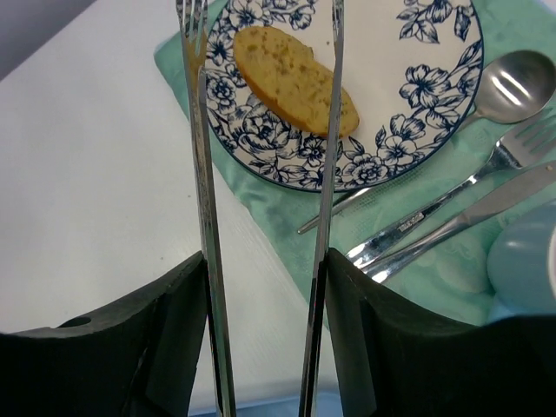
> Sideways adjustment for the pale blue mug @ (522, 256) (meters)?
0.129 meters right, roughly.
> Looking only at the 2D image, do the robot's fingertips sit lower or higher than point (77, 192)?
The robot's fingertips are lower in the 2D image.
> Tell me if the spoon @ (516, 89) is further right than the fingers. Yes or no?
Yes
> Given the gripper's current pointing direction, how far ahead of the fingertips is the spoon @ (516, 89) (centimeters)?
That'd be 13.7 centimeters.
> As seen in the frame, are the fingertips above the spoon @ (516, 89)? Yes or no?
No.
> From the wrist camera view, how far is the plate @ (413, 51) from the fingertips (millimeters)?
I estimate 215 millimeters.
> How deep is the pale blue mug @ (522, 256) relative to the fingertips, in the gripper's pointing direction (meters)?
0.011 meters in the pointing direction.
